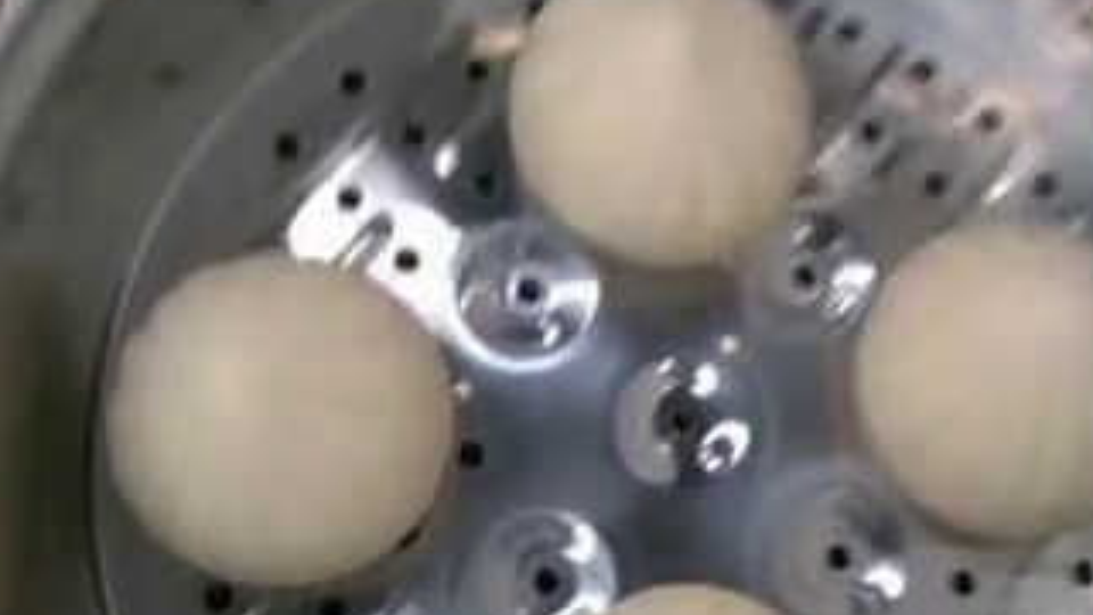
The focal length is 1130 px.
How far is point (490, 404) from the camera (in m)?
0.28
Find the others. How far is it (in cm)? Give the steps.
Position in the image: (657, 104)
Edge pixels: (510, 109), (811, 109)
Size in the image = 811 - 510 = 301 px
True size ≈ 7.2 cm
Depth = focal length * true size / size in the image = 1130 * 7.2 / 301 = 27.0 cm
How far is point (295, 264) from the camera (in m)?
0.25
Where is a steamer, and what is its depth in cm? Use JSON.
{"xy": [22, 182], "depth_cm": 22.9}
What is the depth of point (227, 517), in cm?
23.5
